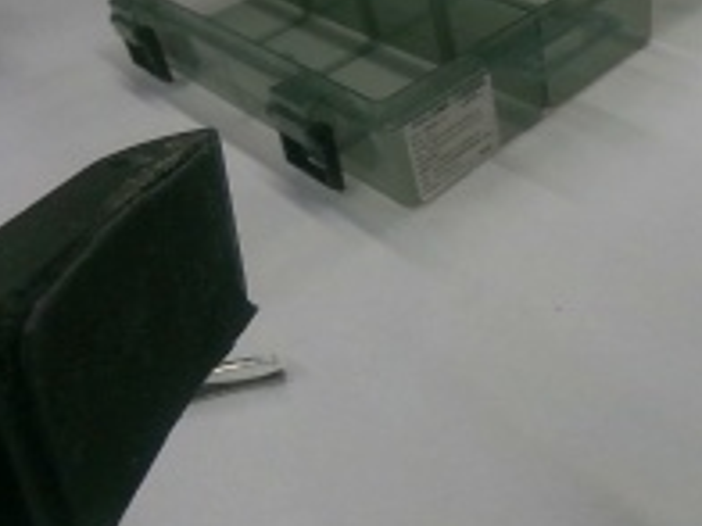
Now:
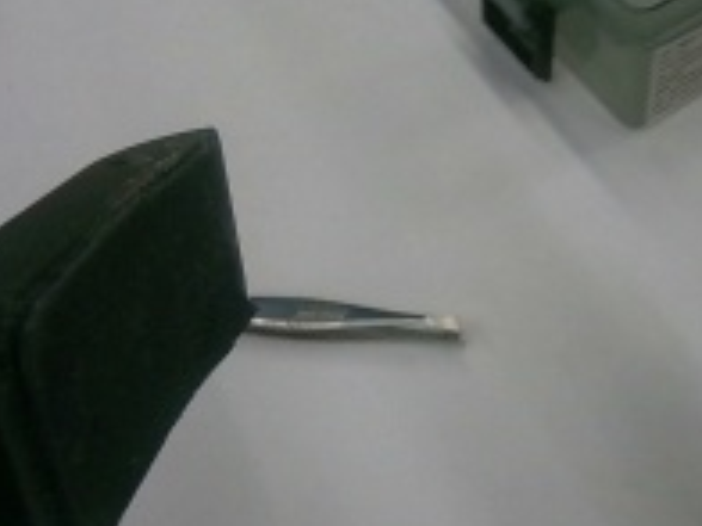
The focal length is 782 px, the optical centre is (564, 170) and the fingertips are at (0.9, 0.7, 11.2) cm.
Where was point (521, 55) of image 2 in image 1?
[319, 177]
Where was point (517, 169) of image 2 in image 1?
[323, 254]
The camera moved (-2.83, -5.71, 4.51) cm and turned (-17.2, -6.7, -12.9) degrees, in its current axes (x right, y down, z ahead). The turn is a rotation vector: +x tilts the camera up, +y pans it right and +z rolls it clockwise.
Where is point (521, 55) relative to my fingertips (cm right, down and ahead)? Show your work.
Match in image 1: (319, 177)
Lens distortion: small
Corrected for the turn = (319, 177) rotated by (17.2, 6.7, 12.9) degrees = (438, -107)
Disparity in y = -107 − 55 = -162 px
Pixels from centre = -107 − 170 = -277 px
Depth = (focal length × move down − pixels from centre × move ahead) / disparity = (782 × (-5.71) − (-277) × 4.51) / (-162) = (-4465.22 − (-1249.27)) / (-162) = -3215.95 / (-162) = 19.9 cm
Right of the camera = (x − centre x) × depth / focal length = (521 − 564) × 19.9 / 782 = -1.1 cm
Down from the camera = (y − centre y) × depth / focal length = (55 − 170) × 19.9 / 782 = -2.9 cm
From the fingertips = (right, down, depth) − fingertips = (-1.1, -2.9, 19.9) − (0.9, 0.7, 11.2) = (-2.0, -3.6, 8.7) cm
Between the fingers? no
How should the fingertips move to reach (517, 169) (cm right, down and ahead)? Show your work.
Match in image 1: (323, 254)
Lens distortion: small
Corrected for the turn = (323, 254) rotated by (17.2, 6.7, 12.9) degrees = (430, -26)
Disparity in y = -26 − 169 = -195 px
Pixels from centre = -26 − 170 = -196 px
Depth = (focal length × move down − pixels from centre × move ahead) / disparity = (782 × (-5.71) − (-196) × 4.51) / (-195) = (-4465.22 − (-883.96)) / (-195) = -3581.26 / (-195) = 18.4 cm
Right of the camera = (x − centre x) × depth / focal length = (517 − 564) × 18.4 / 782 = -1.1 cm
Down from the camera = (y − centre y) × depth / focal length = (169 − 170) × 18.4 / 782 = 0.0 cm
From the fingertips = (right, down, depth) − fingertips = (-1.1, 0.0, 18.4) − (0.9, 0.7, 11.2) = (-2.0, -0.7, 7.2) cm
Between the fingers? no
